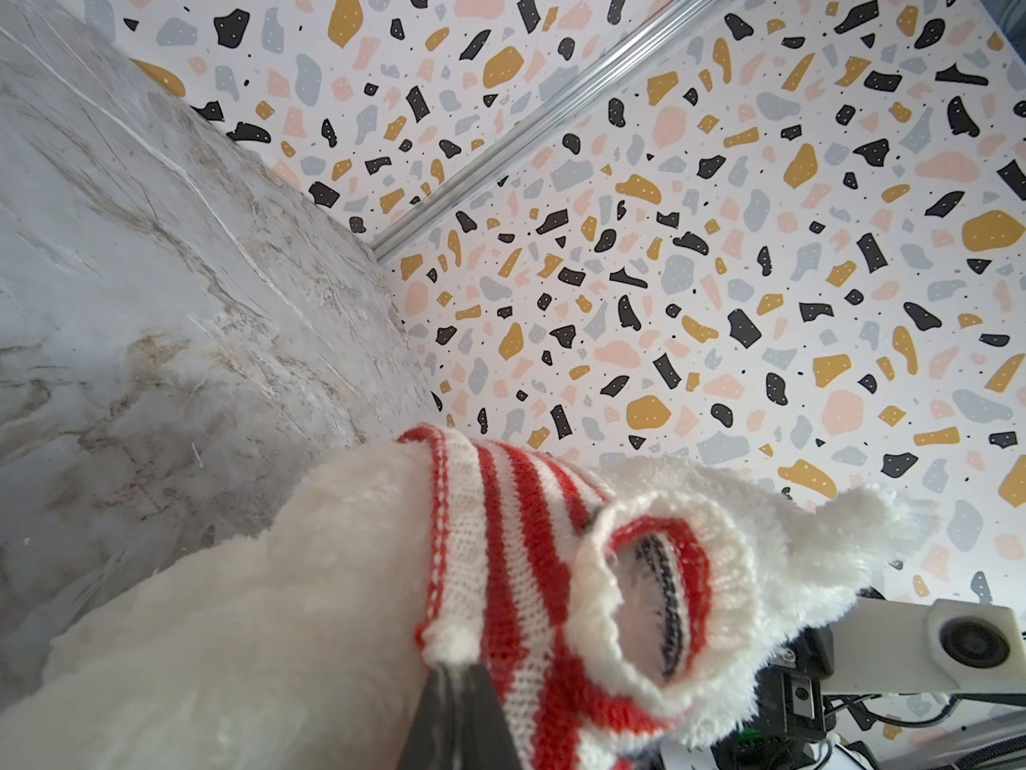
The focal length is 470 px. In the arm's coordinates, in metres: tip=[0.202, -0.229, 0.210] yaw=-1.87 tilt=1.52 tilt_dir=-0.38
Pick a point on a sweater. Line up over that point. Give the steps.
Sweater: pixel (519, 556)
Where the gripper would land: (452, 702)
Offset right in the image ~ -0.006 m (as if seen from straight overhead; perspective puts the point's pixel right of the landing spot)
Offset up in the image ~ 0.021 m
Image right, in the arm's axes = (cos(yaw), sin(yaw)) = (cos(-1.87), sin(-1.87)) = (-0.295, -0.956)
Image up, in the arm's axes = (-sin(yaw), cos(yaw)) = (0.956, -0.295)
Move = offset right * image right + offset up * image up = -0.006 * (-0.295, -0.956) + 0.021 * (0.956, -0.295) = (0.022, 0.000) m
New position = tip + move = (0.202, -0.229) + (0.022, 0.000) = (0.224, -0.229) m
Length of the move = sqrt(0.022**2 + 0.000**2) = 0.022 m
Lined up before moving (within 0.02 m)? 0.022 >= 0.02, so no
